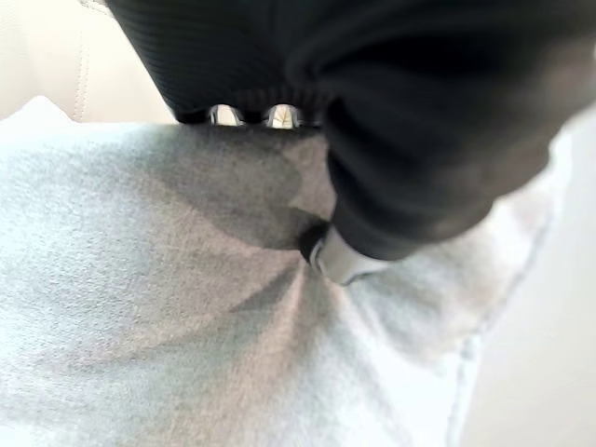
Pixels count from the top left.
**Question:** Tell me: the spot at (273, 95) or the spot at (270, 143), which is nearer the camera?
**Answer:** The spot at (273, 95), I think.

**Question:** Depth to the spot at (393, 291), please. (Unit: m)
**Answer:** Roughly 0.132 m from the viewpoint.

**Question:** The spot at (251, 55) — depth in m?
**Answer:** Maybe 0.065 m.

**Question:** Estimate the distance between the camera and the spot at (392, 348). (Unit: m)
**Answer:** Estimated at 0.127 m.

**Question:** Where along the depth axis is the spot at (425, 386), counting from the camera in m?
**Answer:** 0.128 m from the camera.

